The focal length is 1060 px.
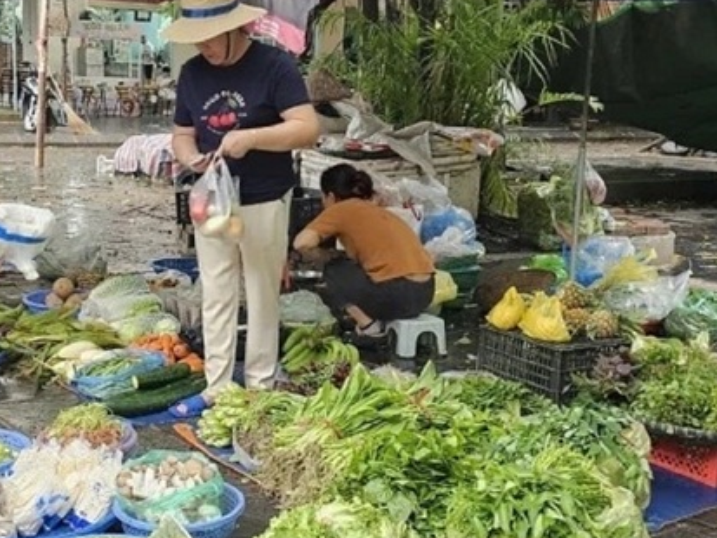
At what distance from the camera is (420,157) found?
8.93 metres

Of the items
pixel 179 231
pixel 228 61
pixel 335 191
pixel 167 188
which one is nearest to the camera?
pixel 228 61

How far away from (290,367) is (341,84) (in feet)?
16.6

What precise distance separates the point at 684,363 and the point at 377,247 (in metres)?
1.95

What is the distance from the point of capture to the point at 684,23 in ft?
43.7

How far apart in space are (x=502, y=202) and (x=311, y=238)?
4.46 metres

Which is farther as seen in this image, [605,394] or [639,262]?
[639,262]

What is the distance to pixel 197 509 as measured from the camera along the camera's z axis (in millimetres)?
3709

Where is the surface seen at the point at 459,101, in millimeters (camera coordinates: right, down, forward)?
(918, -1550, 10036)

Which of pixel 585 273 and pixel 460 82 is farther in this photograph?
pixel 460 82

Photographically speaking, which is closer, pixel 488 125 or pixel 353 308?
pixel 353 308

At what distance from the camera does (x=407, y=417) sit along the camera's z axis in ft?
14.0

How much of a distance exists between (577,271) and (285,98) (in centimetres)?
320

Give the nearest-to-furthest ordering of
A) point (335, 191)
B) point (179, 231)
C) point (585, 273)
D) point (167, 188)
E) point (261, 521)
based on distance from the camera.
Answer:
point (261, 521) < point (335, 191) < point (585, 273) < point (179, 231) < point (167, 188)

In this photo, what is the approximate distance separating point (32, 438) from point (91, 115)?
2138 cm

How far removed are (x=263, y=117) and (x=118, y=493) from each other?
6.35ft

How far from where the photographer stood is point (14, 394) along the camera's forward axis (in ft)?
17.9

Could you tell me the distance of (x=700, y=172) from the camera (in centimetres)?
1625

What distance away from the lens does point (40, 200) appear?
12.6 metres

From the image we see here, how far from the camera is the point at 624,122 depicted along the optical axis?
48.0 ft

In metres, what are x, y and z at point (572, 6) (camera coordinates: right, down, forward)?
(2.51, -3.12, 13.05)

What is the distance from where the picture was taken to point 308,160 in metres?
9.32

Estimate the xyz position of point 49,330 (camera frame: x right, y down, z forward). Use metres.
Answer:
(-1.81, 0.36, 6.05)
